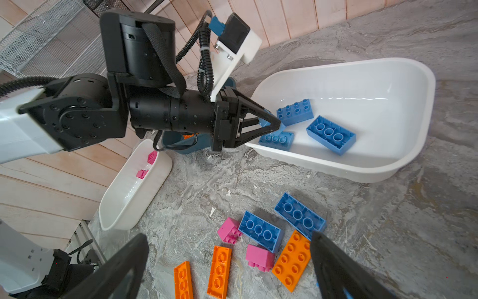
Sliding the thick orange brick @ (183,284) over to the blue brick @ (268,235) would move it in the image in this vertical direction: up.
To reach the thick orange brick @ (183,284), the blue brick @ (268,235) would have to move horizontally in the image, toward the left.
